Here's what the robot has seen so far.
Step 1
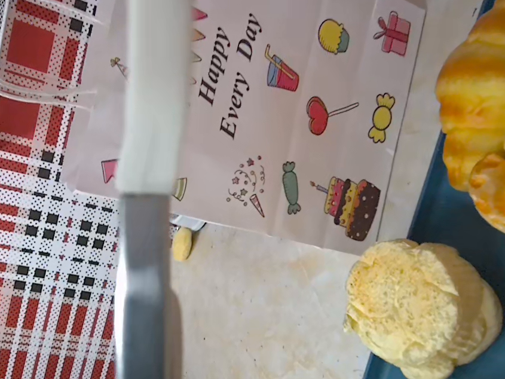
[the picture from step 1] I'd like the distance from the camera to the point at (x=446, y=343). Roughly 28.0 cm.
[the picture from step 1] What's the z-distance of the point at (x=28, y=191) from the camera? Roughly 67.7 cm.
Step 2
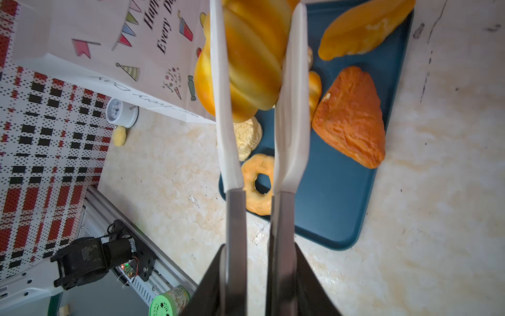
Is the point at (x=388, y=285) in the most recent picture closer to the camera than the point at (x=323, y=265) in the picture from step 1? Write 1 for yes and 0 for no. 1
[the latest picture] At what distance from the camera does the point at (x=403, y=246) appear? Roughly 25.0 cm.
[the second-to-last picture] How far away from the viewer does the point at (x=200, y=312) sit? Roughly 62.5 cm.
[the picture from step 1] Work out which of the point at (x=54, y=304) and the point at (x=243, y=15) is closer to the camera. The point at (x=243, y=15).
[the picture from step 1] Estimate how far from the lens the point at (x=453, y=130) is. Roughly 32.0 cm.
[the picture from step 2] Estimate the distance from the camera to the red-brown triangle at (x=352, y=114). Roughly 24.6 cm.
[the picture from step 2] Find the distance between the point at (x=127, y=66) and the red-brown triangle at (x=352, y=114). Roughly 30.0 cm.
